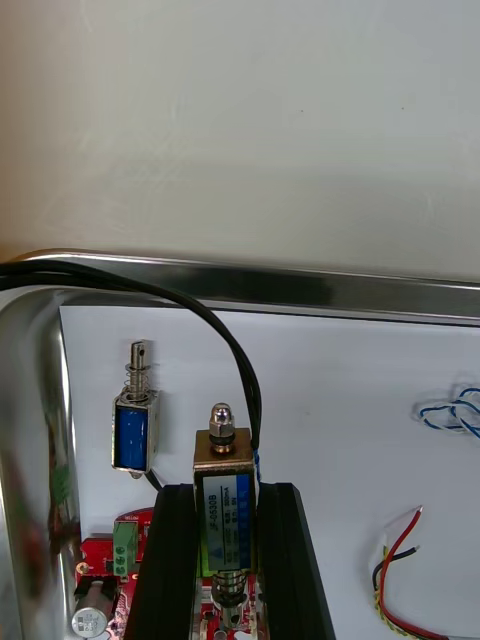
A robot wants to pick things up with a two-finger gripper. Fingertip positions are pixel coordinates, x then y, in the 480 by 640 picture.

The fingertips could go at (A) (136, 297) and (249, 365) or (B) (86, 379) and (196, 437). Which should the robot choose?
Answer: B

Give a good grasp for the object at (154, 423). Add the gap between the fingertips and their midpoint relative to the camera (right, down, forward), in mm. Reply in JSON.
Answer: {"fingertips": [[89, 403], [186, 409]], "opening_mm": 39, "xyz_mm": [-37, 39, 158]}

